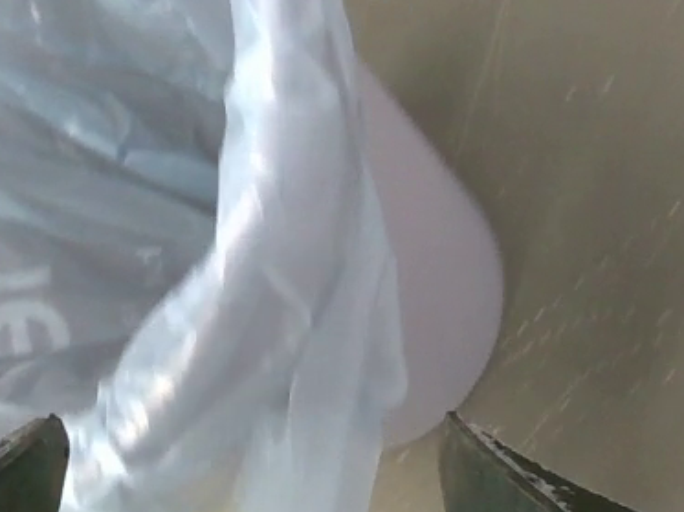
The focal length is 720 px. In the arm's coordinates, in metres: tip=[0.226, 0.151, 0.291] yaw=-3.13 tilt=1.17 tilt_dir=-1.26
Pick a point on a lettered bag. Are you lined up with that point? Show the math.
Lettered bag: pixel (70, 237)
Spot straight below the gripper: (556, 463)
Gap right in the image ≈ -0.171 m
Gap up in the image ≈ 0.102 m
Image right, in the arm's axes = (cos(yaw), sin(yaw)) = (cos(-3.13), sin(-3.13)) = (-1.000, -0.012)
Image up, in the arm's axes = (-sin(yaw), cos(yaw)) = (0.012, -1.000)
Move = gap right × image right + gap up × image up = -0.171 × (-1.000, -0.012) + 0.102 × (0.012, -1.000) = (0.172, -0.100) m
New position = tip + move = (0.226, 0.151) + (0.172, -0.100) = (0.398, 0.051) m
Distance to move = √(0.172² + (-0.100)²) = 0.199 m
Lined up (within 0.02 m)? 0.199 ≥ 0.02, so no
